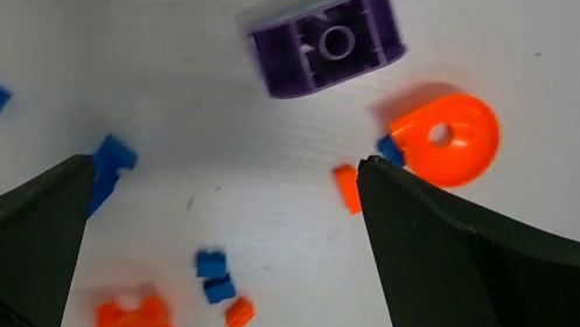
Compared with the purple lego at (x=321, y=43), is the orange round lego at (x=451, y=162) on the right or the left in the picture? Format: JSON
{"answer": "right"}
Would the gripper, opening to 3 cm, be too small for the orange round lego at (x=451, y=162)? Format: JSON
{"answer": true}
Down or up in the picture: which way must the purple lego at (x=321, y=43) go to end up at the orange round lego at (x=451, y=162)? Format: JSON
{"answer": "down"}
